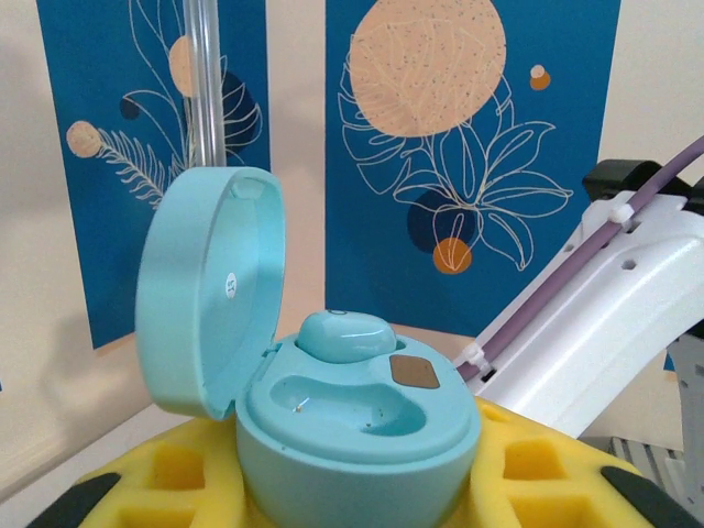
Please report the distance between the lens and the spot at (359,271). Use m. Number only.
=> 0.770
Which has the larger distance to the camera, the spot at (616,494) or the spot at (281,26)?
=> spot at (281,26)
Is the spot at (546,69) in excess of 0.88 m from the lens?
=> no
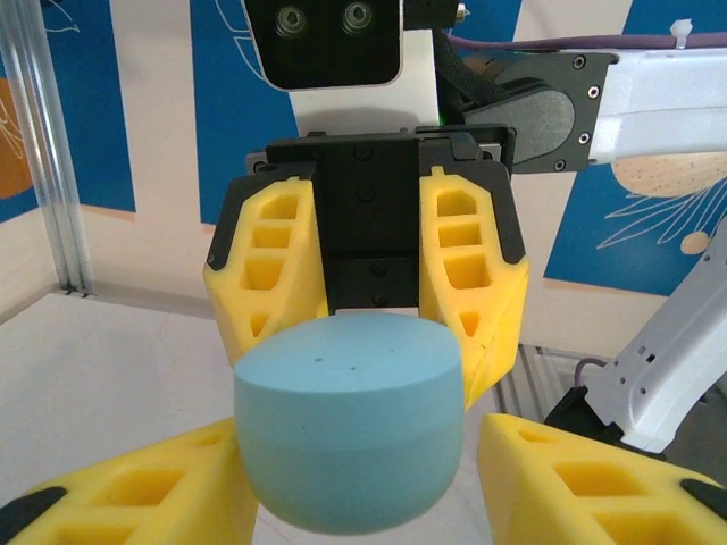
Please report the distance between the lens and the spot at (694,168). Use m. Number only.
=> 0.582
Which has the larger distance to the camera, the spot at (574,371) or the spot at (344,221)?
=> spot at (574,371)
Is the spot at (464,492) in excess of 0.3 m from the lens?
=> yes
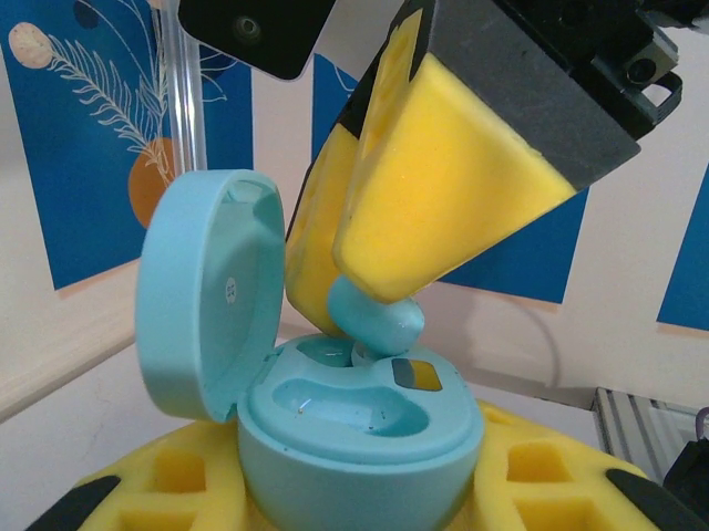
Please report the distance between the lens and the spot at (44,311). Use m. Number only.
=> 0.589
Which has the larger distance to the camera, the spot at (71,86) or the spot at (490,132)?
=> spot at (71,86)
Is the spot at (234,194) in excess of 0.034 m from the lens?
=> yes
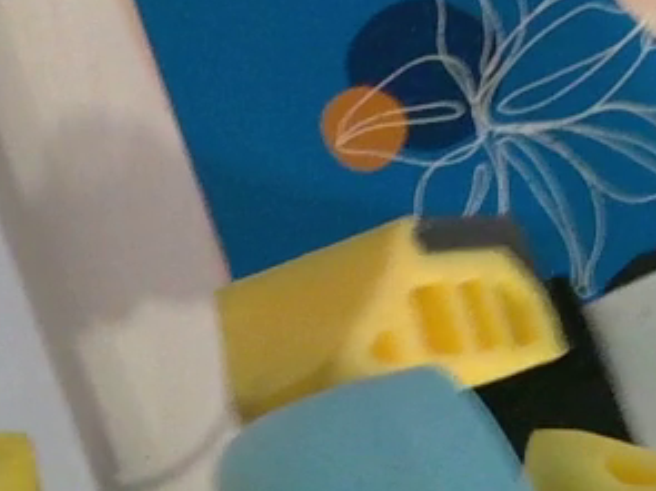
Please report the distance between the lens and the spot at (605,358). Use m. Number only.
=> 0.171
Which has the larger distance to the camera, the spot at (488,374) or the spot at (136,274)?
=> spot at (136,274)
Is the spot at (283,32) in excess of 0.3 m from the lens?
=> yes
